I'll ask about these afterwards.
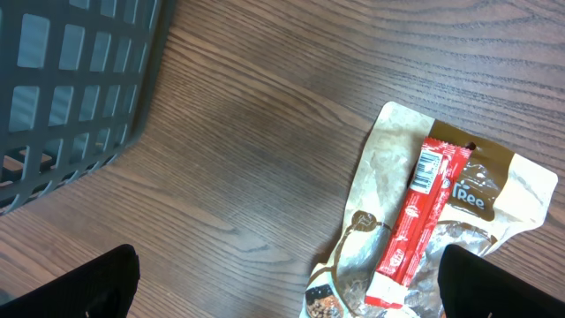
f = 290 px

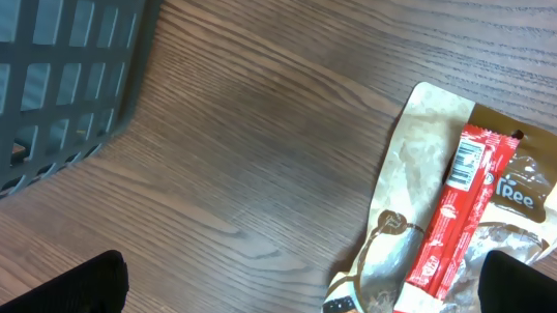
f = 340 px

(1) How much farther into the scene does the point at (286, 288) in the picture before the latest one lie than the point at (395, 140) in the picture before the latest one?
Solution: 2.6 in
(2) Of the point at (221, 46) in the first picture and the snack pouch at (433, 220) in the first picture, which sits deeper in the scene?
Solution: the point at (221, 46) in the first picture
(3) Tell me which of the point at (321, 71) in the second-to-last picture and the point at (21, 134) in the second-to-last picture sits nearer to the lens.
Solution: the point at (21, 134) in the second-to-last picture
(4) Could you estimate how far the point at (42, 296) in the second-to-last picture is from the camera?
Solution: 2.5 in
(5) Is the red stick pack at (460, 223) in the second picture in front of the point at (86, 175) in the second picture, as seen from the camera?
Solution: yes
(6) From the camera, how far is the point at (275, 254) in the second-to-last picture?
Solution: 12.0 in
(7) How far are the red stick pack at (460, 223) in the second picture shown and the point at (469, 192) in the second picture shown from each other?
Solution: 0.9 in
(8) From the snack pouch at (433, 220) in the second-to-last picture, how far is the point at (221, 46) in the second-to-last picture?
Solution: 9.5 in
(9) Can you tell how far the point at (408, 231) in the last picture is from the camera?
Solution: 10.4 in
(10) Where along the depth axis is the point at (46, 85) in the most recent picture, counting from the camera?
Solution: 7.2 in
